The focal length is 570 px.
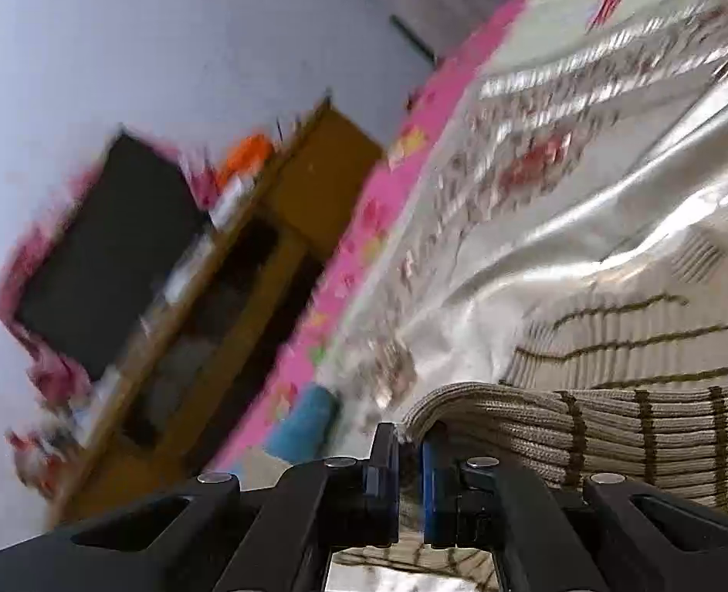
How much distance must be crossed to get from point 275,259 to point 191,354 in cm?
30.5

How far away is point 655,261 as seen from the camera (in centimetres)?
34.2

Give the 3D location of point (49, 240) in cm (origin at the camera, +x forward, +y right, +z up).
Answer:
(145.8, -89.7, 15.5)

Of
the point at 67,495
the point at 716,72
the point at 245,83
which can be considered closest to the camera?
the point at 716,72

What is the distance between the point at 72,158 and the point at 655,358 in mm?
1740

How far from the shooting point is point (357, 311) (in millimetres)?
749

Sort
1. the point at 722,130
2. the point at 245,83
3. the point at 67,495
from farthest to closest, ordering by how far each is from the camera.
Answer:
the point at 245,83, the point at 67,495, the point at 722,130

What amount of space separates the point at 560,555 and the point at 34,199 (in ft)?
5.924

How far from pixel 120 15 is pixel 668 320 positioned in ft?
6.620

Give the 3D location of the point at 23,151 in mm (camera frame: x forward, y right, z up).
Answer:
(1516, -1062, 441)

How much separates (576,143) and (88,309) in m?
1.361

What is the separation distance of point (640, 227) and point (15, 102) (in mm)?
1832

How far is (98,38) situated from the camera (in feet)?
5.481

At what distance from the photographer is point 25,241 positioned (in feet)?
4.787

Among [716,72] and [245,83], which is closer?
[716,72]

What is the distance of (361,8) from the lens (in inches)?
85.47

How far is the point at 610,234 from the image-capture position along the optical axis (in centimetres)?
40.3

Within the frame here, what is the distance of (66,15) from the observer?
162.6cm

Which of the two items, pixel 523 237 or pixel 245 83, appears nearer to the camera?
pixel 523 237

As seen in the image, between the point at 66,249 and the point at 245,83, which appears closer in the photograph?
the point at 66,249

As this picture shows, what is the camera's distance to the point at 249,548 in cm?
6.9

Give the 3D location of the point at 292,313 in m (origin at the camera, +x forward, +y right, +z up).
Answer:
(1.392, -0.173, -0.042)

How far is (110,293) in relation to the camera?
4.916 feet
